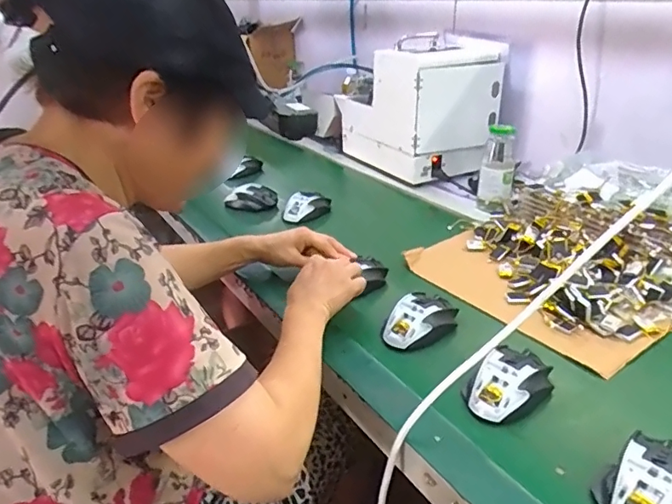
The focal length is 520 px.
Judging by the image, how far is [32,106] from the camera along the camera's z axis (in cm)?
56.0

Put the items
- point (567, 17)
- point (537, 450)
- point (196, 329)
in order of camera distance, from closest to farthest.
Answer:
point (196, 329), point (537, 450), point (567, 17)

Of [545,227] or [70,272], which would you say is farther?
[545,227]

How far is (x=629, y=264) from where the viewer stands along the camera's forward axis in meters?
0.727

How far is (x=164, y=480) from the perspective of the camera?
1.880 ft

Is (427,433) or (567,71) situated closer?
(427,433)

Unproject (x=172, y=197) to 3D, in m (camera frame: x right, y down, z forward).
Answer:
(-0.198, -0.065, 0.627)

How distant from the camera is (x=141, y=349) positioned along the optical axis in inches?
16.28

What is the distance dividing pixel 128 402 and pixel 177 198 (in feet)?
0.940

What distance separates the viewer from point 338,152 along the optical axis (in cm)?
135.6

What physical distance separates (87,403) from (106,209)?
176mm

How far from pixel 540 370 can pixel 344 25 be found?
4.671 ft

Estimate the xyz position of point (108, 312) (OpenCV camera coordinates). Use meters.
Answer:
(-0.178, 0.047, 0.405)

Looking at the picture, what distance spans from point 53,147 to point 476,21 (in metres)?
1.010

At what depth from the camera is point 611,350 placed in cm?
63.7

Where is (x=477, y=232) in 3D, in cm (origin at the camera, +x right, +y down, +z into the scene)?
(24.6, -3.3, 90.0)

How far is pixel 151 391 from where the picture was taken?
0.419 metres

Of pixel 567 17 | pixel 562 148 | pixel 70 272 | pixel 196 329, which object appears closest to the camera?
pixel 70 272

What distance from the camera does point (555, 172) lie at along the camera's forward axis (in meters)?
1.045

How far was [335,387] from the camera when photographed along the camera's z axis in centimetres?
61.9

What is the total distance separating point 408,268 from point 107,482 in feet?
1.707

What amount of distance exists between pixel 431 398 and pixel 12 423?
37.7 centimetres

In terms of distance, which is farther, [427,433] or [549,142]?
[549,142]
